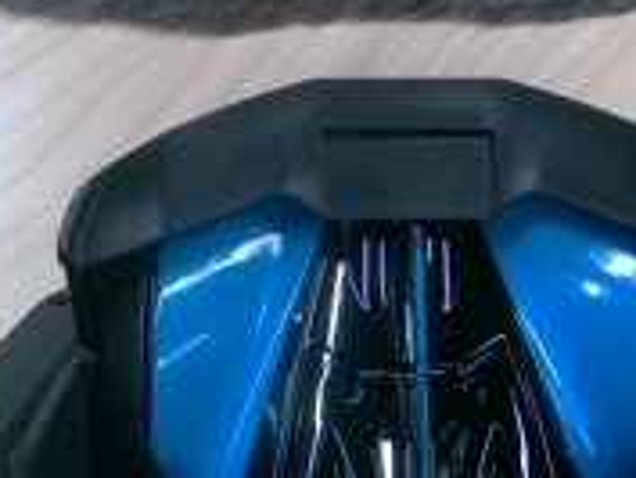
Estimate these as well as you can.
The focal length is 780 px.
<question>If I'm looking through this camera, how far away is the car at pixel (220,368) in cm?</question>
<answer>The car at pixel (220,368) sits about 7.3 centimetres away.</answer>
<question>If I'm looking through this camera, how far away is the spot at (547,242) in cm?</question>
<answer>The spot at (547,242) sits about 7.6 centimetres away.</answer>
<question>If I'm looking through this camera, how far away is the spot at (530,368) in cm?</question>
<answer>The spot at (530,368) sits about 7.1 centimetres away.</answer>
